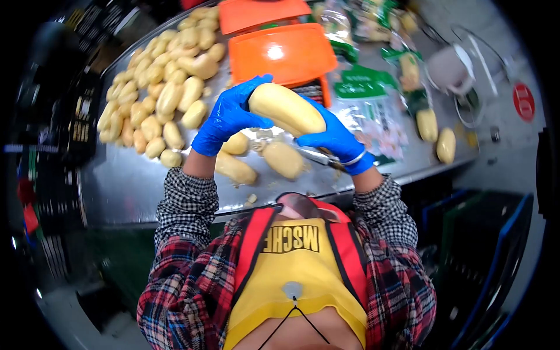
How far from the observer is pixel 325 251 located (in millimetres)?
208

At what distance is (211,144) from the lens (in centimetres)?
30.0

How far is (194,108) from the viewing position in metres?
0.538

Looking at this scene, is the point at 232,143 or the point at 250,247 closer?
the point at 250,247

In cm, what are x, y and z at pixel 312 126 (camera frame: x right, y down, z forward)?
(5.9, -7.9, 28.9)

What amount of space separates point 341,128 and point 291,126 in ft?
0.312

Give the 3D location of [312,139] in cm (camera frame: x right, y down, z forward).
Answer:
(5.8, -5.6, 28.8)

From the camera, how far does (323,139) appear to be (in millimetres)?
292

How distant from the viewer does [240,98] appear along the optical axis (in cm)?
27.6

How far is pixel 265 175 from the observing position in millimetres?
559

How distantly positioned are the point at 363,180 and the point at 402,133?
1.175ft

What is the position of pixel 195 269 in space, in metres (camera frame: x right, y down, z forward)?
(-0.103, 0.120, 0.185)

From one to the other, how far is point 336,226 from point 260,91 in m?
0.236

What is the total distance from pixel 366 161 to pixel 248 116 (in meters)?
0.226

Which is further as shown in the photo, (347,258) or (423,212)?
(423,212)

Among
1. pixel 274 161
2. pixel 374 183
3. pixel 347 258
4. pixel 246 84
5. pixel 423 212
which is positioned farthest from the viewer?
pixel 423 212

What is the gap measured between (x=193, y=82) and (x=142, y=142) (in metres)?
0.316

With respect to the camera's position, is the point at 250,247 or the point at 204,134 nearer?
the point at 250,247

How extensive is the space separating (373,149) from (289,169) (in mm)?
285

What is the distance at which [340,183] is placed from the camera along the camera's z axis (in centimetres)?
53.7

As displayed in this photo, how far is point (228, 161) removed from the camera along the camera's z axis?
512mm

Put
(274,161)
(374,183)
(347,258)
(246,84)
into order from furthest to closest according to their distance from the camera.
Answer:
1. (274,161)
2. (374,183)
3. (246,84)
4. (347,258)

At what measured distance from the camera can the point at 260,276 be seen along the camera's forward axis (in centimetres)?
18.3
